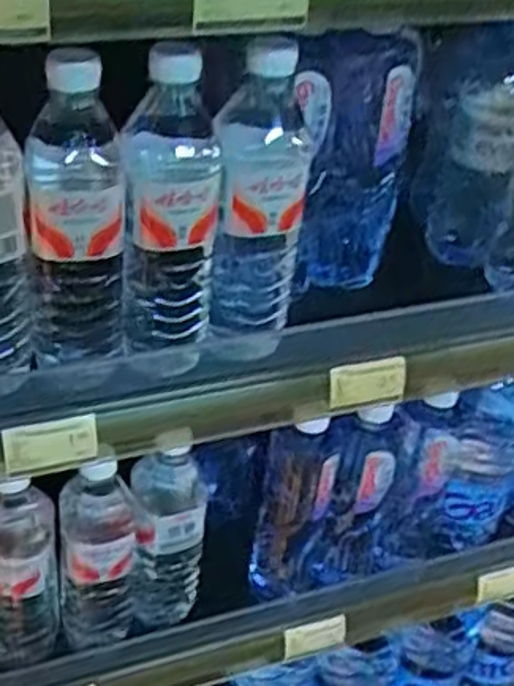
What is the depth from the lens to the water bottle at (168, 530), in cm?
80.2
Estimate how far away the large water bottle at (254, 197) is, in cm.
62.2
